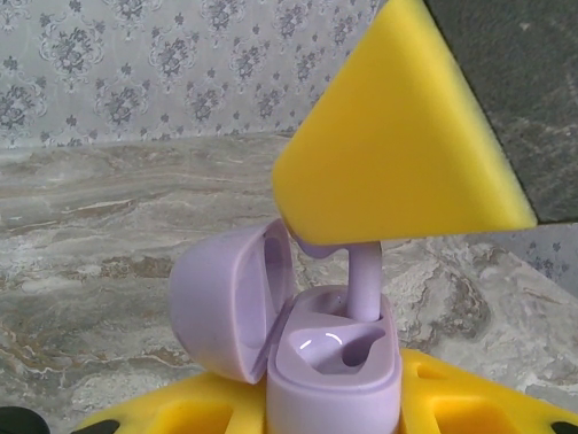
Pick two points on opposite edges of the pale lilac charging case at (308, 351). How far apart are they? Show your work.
Actual size ≈ 3.2 cm
Edges: (187, 351), (398, 351)
Size in pixels = 398 − 187 = 211 px
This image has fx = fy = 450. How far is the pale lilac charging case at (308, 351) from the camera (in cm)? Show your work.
Depth = focal length × actual size / size in pixels = 450 × 3.2 / 211 = 6.8 cm
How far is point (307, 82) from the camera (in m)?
0.752
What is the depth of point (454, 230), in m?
0.060
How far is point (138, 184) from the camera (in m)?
0.483
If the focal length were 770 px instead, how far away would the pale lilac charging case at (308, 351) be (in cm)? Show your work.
Depth = focal length × actual size / size in pixels = 770 × 3.2 / 211 = 11.7 cm
